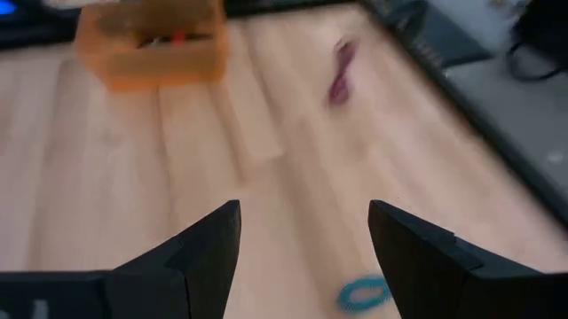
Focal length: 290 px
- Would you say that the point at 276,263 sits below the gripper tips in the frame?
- Yes.
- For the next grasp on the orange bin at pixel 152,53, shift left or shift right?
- Left.
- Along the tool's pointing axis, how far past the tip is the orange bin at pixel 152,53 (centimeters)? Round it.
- 28 cm.
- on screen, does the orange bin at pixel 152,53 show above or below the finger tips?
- Above.
